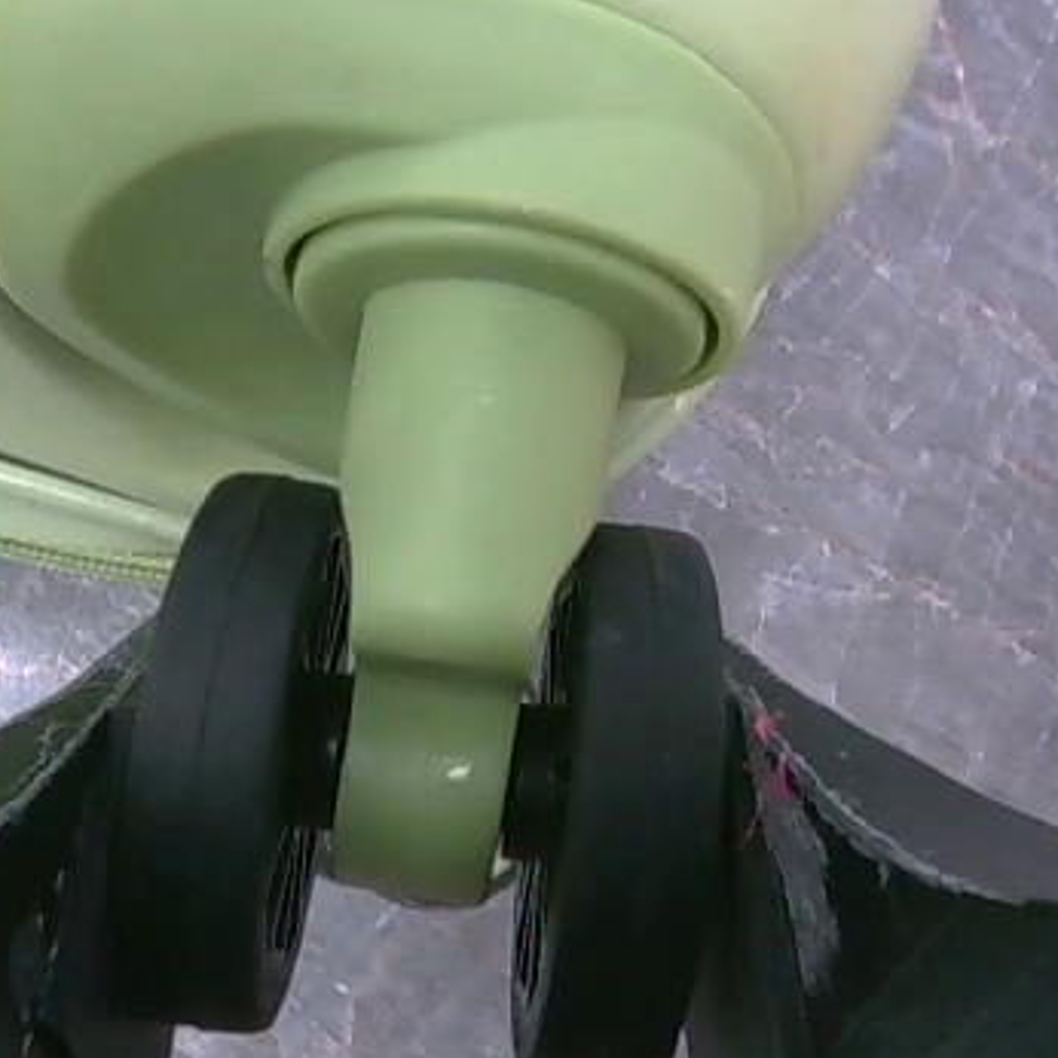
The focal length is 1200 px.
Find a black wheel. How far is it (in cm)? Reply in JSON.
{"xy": [243, 695], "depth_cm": 10.1}
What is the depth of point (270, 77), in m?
0.097
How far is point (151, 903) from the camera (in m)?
0.099
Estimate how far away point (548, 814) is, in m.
0.107
